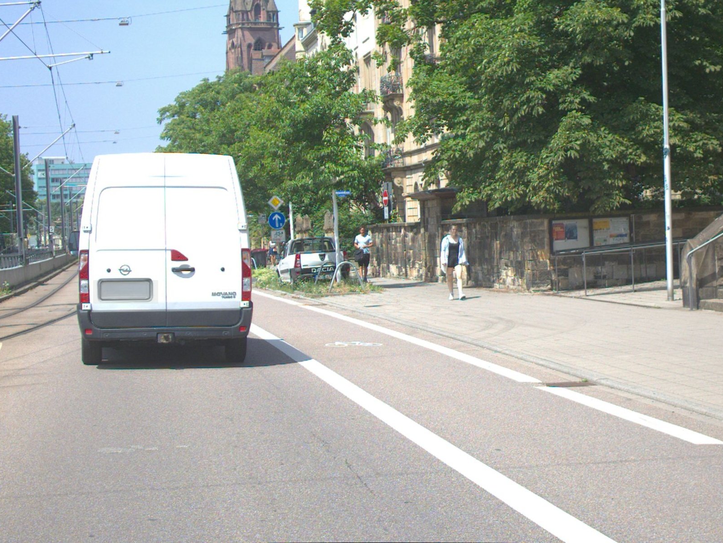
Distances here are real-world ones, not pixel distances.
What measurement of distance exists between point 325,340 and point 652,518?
13182 millimetres

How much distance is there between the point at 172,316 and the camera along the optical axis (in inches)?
688

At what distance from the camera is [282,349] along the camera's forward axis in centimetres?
1983

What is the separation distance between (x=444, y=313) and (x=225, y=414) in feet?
45.8

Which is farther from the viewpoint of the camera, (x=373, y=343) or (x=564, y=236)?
(x=564, y=236)

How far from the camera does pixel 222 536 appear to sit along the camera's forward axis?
7.87 meters

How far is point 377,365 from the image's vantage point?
1748cm

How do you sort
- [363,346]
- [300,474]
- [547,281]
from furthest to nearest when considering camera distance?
1. [547,281]
2. [363,346]
3. [300,474]

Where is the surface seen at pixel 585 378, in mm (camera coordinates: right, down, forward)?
(2334, 1107, 16111)

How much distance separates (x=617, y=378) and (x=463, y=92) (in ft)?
72.3

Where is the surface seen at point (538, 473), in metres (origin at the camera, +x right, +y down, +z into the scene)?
(1.13, 1.27, 9.83)

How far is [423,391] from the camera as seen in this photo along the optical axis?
48.8ft

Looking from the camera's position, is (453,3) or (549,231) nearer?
(549,231)

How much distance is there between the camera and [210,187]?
57.6 ft

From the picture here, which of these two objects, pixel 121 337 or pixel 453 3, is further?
pixel 453 3

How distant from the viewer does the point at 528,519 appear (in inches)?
326

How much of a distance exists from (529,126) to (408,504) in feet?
83.7

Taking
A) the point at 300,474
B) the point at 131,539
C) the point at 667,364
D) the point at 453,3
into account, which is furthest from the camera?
the point at 453,3

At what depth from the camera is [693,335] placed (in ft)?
65.2

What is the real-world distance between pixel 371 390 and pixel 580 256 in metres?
20.1

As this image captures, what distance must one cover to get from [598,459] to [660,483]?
1.10 meters

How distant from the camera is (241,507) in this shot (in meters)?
8.80

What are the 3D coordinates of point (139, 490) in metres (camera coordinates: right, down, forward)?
(-1.32, 1.30, 9.25)
